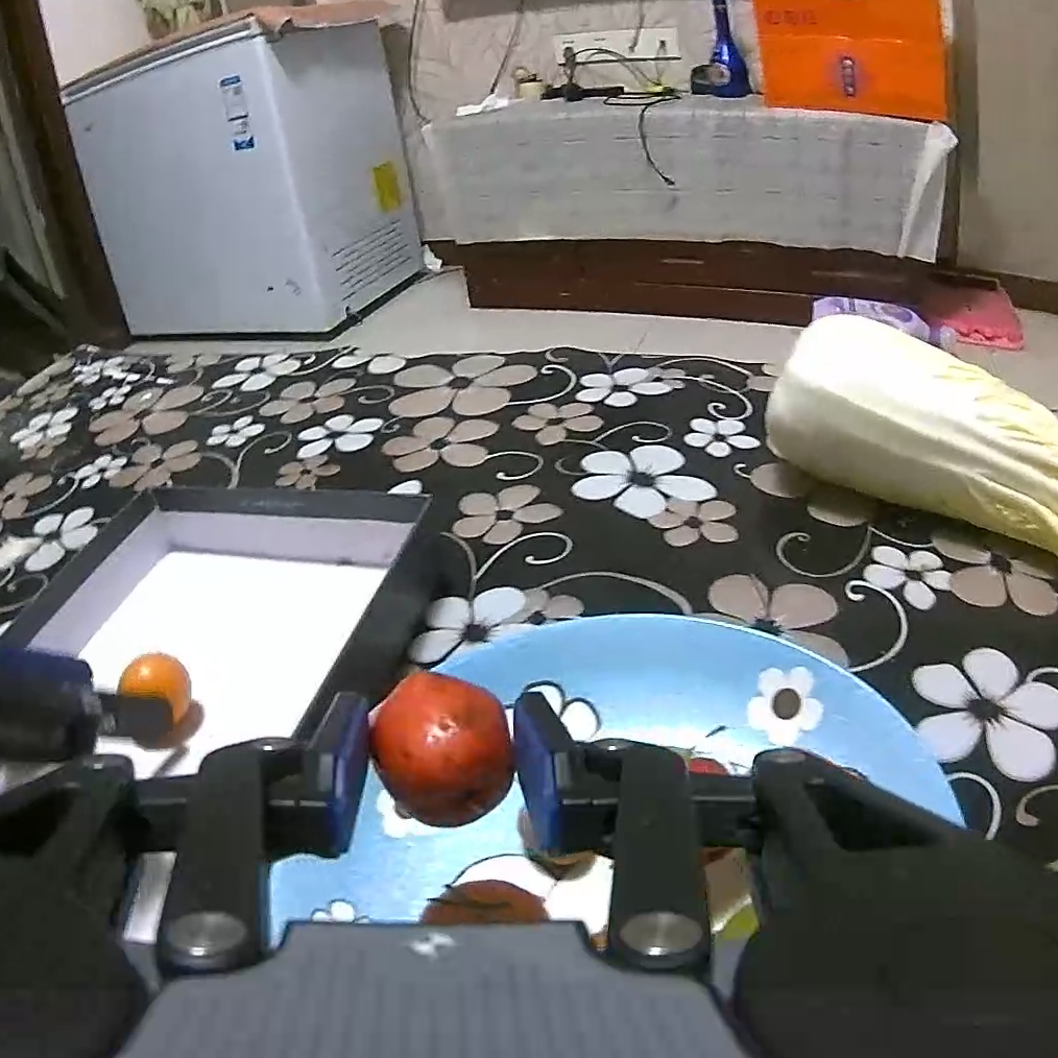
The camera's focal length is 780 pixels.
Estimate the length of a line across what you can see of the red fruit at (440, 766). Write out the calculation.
True span ≈ 2.8 cm
Endpoints: (440, 674), (440, 826)
Span in the image = 826 − 674 = 152 px
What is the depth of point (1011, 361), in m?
1.35
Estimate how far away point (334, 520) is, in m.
0.37
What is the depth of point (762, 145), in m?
1.39
